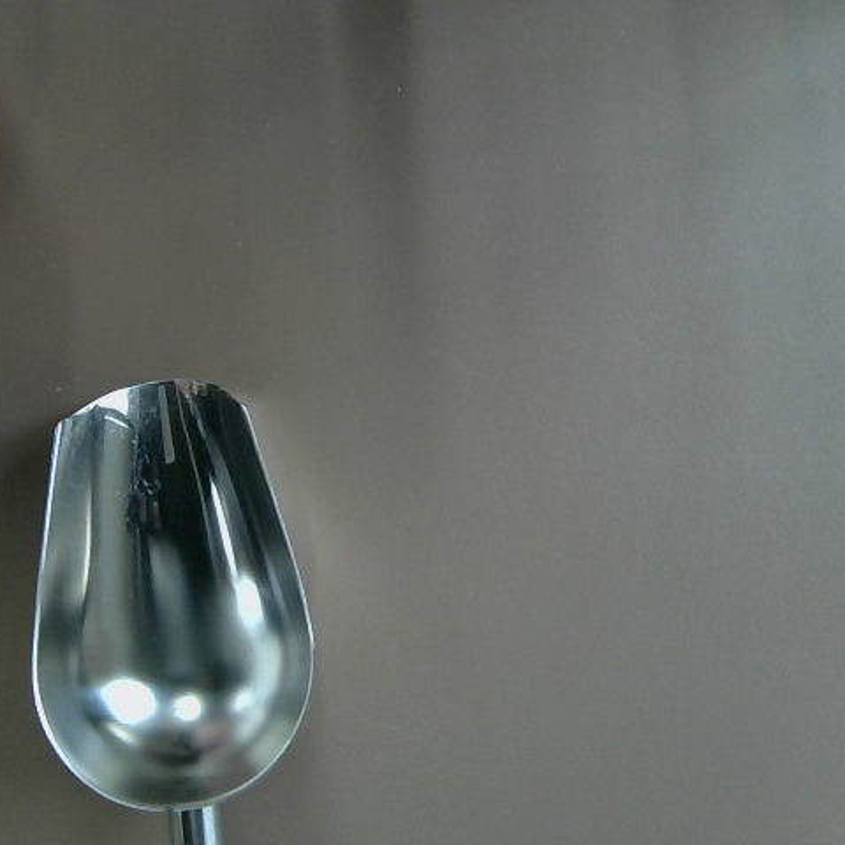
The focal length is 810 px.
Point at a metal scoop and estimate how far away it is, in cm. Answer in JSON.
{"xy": [169, 617], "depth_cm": 28.7}
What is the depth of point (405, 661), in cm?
31.7
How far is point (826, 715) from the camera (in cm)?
31.6
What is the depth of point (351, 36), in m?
0.30
